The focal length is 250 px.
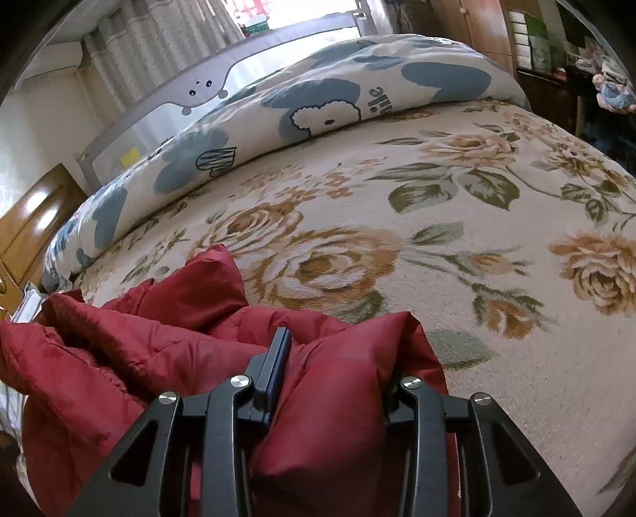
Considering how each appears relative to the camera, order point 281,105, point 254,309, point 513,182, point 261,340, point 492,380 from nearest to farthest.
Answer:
point 492,380, point 261,340, point 254,309, point 513,182, point 281,105

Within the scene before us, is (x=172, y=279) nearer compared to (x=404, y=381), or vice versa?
(x=404, y=381)

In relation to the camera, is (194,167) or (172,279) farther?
(194,167)

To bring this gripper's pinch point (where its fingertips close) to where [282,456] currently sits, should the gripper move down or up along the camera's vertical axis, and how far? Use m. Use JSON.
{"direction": "down", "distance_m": 0.020}

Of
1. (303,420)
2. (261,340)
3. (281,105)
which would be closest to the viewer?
(303,420)

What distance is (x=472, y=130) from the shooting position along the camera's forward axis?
1.119ft

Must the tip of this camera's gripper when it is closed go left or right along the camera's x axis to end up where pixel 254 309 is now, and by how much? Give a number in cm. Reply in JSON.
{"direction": "left", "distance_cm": 5.4}

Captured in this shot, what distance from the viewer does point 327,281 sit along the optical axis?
0.217 meters

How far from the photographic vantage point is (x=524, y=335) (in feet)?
0.414

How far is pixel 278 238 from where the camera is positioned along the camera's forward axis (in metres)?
0.281

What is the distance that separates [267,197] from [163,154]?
0.403m

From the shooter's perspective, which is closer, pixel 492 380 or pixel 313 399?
pixel 313 399

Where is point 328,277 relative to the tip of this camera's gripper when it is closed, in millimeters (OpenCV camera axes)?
(4, -32, 90)

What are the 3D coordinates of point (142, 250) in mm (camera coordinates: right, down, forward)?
(-391, -48, 427)

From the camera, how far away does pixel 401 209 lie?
25.1cm

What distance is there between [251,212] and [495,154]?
39.0cm

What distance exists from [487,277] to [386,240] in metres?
0.102

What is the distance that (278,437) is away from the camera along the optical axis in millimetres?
66

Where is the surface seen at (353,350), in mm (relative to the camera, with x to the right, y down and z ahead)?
(12, 31, 95)

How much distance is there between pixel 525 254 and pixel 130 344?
33.5cm

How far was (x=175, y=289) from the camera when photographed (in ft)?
0.587

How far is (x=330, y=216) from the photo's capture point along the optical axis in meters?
0.277

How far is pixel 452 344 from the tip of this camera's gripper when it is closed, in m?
0.090

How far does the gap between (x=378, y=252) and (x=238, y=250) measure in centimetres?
17.2

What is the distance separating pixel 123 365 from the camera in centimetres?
12.4

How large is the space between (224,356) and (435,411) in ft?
0.378

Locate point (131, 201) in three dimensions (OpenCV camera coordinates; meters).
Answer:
(-0.513, -0.191, 0.490)
